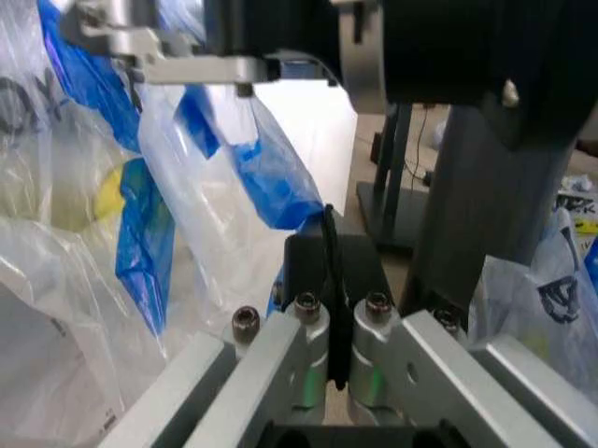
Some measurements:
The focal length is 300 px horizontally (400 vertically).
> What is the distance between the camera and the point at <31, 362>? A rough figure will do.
299mm
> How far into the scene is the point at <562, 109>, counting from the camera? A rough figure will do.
73mm
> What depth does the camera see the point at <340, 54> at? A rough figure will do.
90mm
